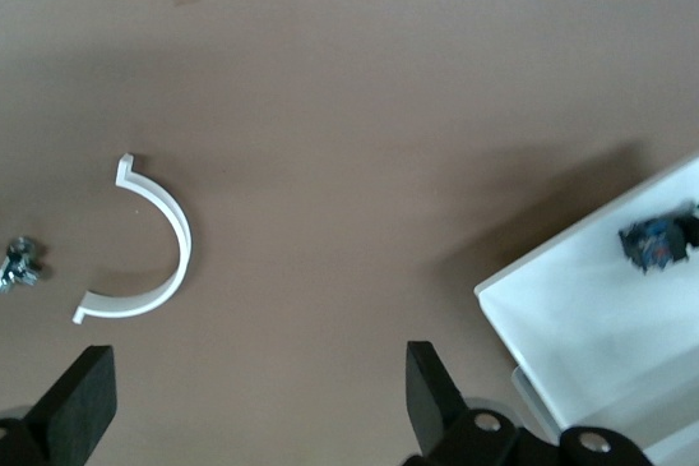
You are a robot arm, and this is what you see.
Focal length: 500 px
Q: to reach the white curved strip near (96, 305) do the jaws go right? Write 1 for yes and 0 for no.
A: 0
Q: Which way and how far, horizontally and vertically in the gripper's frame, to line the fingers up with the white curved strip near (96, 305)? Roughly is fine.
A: Left 0.20 metres; down 0.12 metres
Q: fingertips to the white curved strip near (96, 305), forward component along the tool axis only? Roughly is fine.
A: Roughly 0.35 metres
